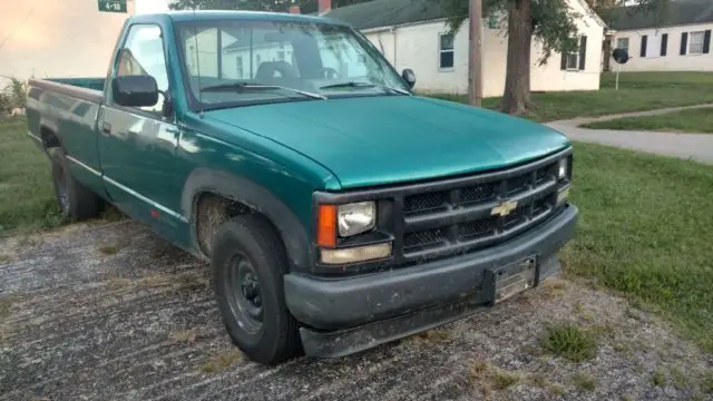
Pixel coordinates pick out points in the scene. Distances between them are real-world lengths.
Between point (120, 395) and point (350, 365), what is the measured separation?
3.80 ft

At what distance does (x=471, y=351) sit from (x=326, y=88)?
6.14 ft

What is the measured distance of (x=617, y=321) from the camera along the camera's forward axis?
3.60 metres

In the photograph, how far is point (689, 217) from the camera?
213 inches

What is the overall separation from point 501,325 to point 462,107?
4.58 feet

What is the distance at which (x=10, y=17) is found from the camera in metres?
13.9

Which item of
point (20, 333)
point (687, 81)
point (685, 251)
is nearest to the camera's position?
point (20, 333)

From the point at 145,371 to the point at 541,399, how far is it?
2.03 m

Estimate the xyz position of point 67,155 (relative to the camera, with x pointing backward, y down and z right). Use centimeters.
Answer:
(-538, -41, -266)

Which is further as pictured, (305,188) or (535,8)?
(535,8)

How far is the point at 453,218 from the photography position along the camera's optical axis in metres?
2.69

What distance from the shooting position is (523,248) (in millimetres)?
2945

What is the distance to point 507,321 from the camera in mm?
3631

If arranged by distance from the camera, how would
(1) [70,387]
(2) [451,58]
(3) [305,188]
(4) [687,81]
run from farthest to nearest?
(4) [687,81] > (2) [451,58] > (1) [70,387] > (3) [305,188]

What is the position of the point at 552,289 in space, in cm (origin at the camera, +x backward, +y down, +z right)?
(-409, 62, 136)

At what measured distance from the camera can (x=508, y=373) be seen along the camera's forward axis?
3.02 meters

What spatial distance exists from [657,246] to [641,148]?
214 inches

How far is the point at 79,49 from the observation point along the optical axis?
587 inches

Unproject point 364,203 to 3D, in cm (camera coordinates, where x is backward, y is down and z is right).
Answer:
(-251, 1, 4)

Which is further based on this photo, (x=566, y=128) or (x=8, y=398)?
(x=566, y=128)

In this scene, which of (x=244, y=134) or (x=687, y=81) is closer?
(x=244, y=134)

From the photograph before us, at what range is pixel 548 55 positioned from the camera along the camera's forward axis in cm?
1766

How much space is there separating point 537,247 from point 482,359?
2.23 ft
